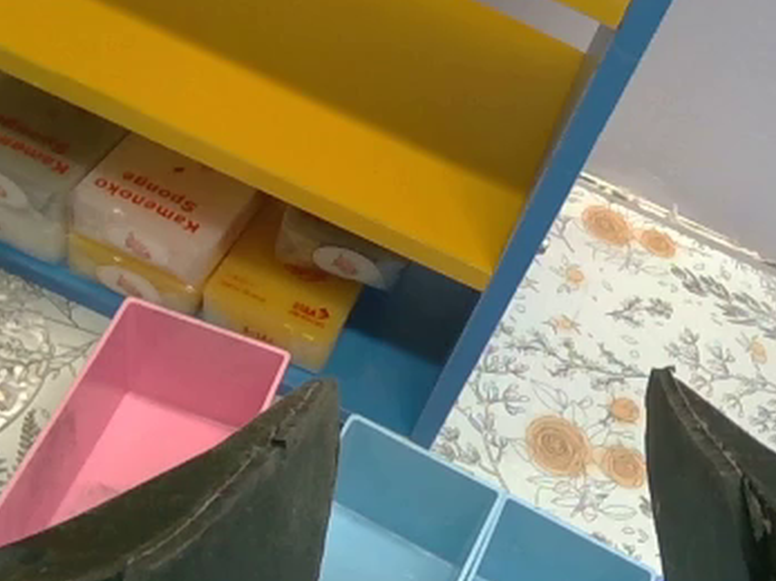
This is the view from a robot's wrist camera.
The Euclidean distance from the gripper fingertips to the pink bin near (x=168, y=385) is 30.5 centimetres.
